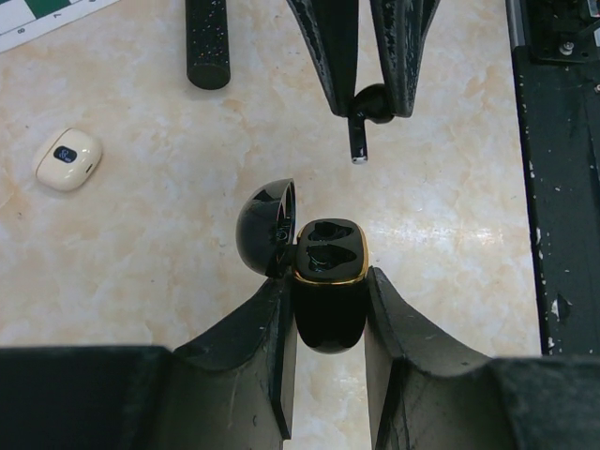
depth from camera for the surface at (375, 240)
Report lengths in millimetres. 342 mm
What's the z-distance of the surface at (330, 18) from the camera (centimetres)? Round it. 13 cm
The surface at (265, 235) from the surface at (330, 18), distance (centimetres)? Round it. 7 cm
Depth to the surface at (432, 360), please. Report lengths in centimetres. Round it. 7 cm
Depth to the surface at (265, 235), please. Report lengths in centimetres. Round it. 12 cm
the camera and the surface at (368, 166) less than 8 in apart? nope
